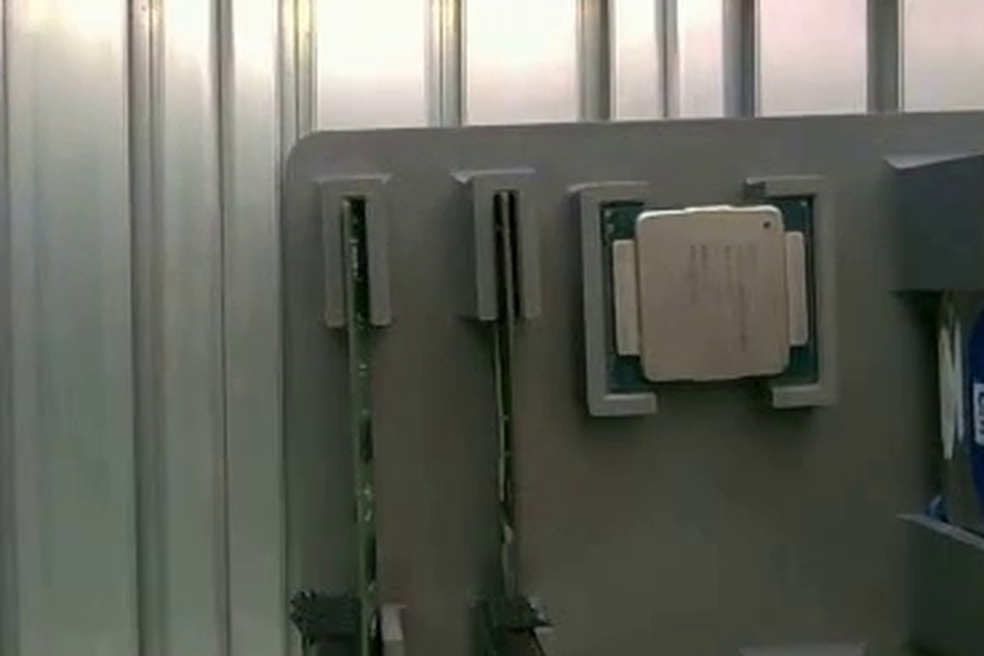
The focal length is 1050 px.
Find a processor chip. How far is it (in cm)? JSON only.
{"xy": [716, 321], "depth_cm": 26.1}
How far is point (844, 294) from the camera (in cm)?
27.7
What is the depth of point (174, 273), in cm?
27.7
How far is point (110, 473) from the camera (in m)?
0.277
